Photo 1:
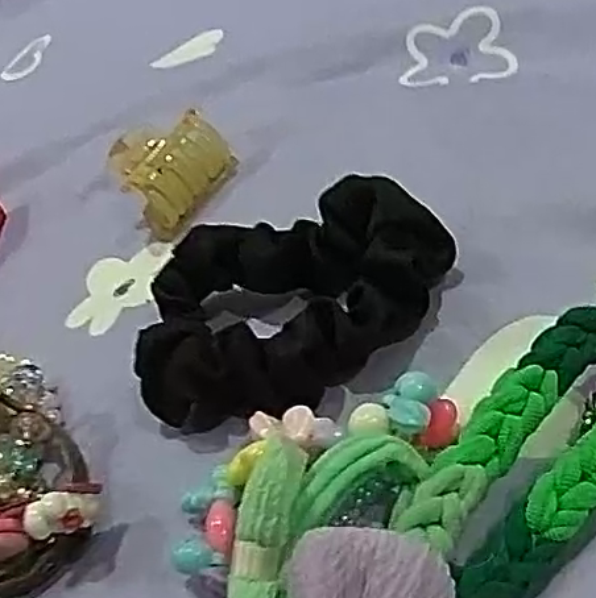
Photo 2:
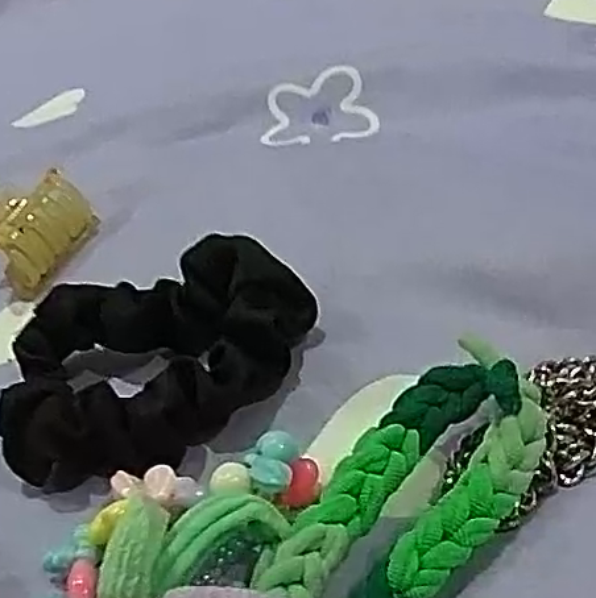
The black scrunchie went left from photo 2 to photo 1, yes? no
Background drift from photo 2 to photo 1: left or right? right
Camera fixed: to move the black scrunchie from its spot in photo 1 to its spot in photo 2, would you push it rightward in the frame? no
